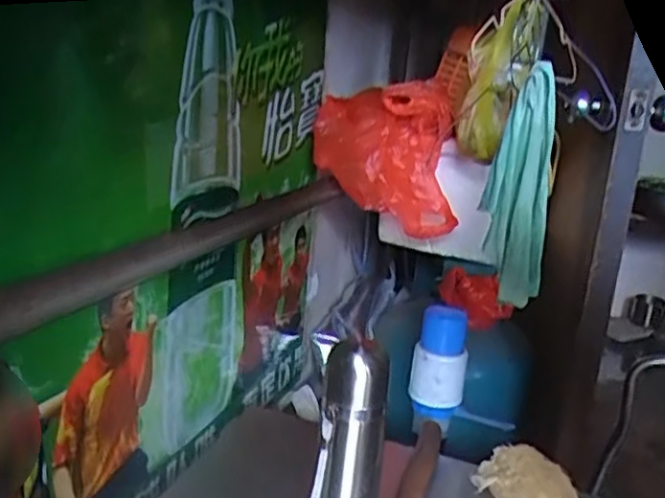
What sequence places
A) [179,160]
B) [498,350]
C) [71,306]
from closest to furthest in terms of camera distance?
1. [71,306]
2. [179,160]
3. [498,350]

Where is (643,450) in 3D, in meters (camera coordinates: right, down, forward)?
(0.938, 0.609, 2.020)

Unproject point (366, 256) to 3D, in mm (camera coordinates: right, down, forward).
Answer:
(86, 18, 1691)

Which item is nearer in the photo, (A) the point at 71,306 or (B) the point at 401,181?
(A) the point at 71,306

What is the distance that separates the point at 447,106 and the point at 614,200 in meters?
0.32

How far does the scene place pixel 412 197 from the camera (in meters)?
1.17

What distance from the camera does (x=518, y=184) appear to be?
944 mm

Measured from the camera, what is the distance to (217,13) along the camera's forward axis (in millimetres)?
840

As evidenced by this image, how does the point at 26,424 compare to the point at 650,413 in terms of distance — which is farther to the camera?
the point at 650,413

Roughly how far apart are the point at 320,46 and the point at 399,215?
35.5 cm

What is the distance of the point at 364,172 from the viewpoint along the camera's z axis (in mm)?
1203

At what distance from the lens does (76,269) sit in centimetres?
59.3

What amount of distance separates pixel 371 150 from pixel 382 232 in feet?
0.65

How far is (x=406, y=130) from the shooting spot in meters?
1.20

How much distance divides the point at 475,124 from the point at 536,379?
21.08 inches

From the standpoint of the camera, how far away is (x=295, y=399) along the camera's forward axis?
1255mm

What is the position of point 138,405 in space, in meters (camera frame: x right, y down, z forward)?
(-0.231, 0.186, 0.797)

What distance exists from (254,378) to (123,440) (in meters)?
0.43

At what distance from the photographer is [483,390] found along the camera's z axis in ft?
4.14

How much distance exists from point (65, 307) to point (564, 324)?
100.7 centimetres

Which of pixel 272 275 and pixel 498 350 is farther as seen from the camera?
pixel 498 350

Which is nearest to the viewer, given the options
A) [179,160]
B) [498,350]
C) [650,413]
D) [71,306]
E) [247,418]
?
[71,306]

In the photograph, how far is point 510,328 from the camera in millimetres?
1277
